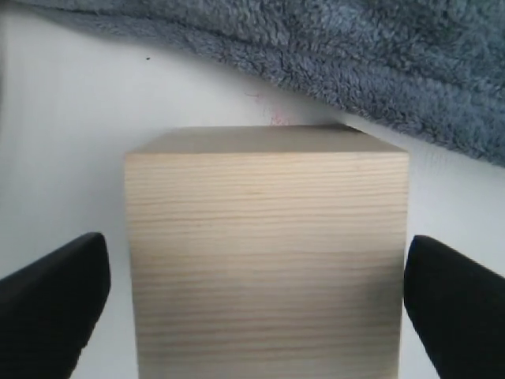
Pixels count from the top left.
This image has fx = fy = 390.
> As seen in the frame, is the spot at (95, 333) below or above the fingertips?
below
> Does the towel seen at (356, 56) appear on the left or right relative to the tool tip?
right
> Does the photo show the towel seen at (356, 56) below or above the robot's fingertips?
above
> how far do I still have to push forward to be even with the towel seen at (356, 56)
~3.9 cm
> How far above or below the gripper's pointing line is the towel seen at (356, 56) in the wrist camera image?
up by 6.5 cm
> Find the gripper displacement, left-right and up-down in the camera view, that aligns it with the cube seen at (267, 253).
right by 0.3 cm and up by 1.5 cm
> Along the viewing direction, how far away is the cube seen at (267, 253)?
~10.9 cm
